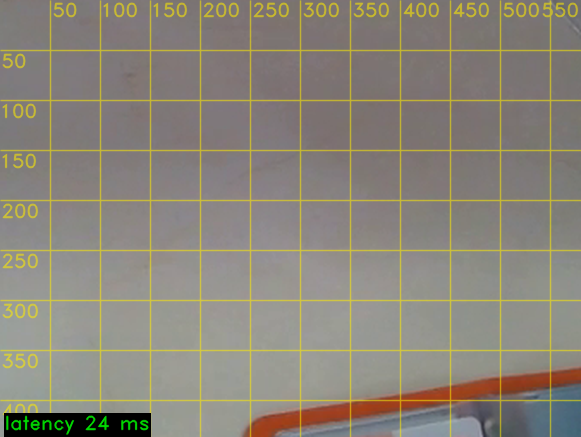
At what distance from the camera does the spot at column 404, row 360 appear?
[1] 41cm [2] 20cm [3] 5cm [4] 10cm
2
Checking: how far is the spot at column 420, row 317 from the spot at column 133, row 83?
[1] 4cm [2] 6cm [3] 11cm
3
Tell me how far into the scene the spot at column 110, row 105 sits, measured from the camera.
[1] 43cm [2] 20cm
2
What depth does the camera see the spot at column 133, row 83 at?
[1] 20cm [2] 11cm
1
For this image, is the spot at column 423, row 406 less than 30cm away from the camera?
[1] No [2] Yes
2
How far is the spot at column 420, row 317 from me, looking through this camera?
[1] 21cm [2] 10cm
1
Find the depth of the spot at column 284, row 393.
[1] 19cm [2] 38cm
1
